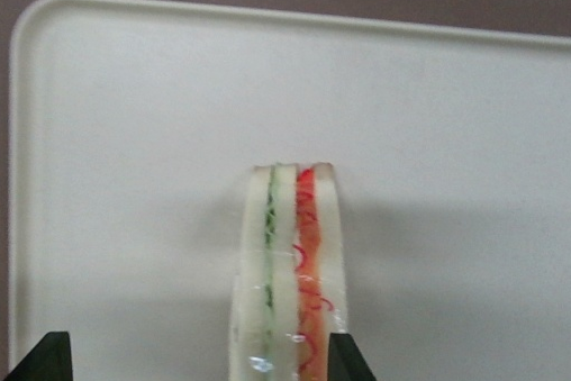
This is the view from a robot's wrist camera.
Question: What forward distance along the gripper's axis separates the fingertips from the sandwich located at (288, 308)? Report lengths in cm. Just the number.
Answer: 3.7

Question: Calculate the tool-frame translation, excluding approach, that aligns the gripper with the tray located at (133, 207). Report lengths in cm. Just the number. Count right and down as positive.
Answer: (-5.1, -3.0)

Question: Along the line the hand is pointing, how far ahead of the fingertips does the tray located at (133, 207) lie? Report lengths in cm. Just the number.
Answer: 11.5

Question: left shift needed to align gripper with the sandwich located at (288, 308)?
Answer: nope

